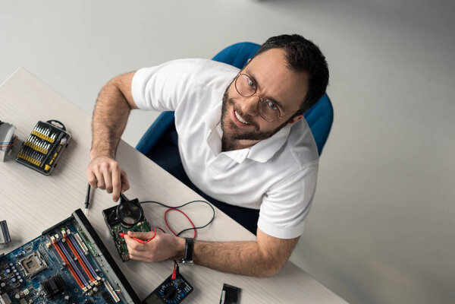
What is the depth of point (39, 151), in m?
1.244
